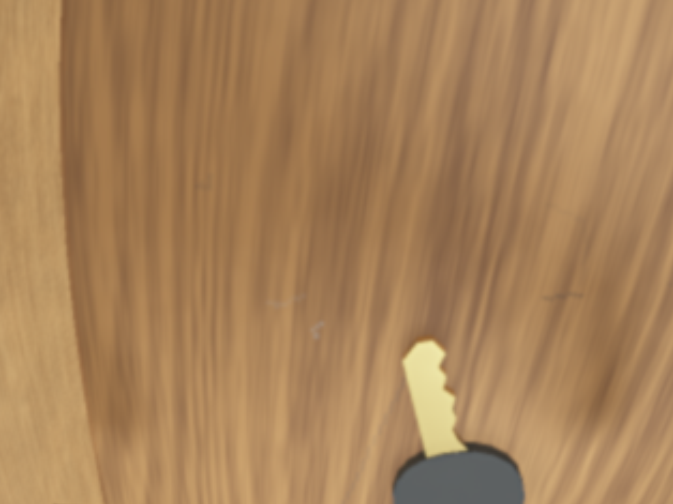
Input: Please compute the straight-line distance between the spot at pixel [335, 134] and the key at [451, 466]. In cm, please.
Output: 6.6 centimetres
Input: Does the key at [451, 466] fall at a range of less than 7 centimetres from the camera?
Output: No
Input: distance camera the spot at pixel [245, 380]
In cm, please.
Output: 12.1 centimetres
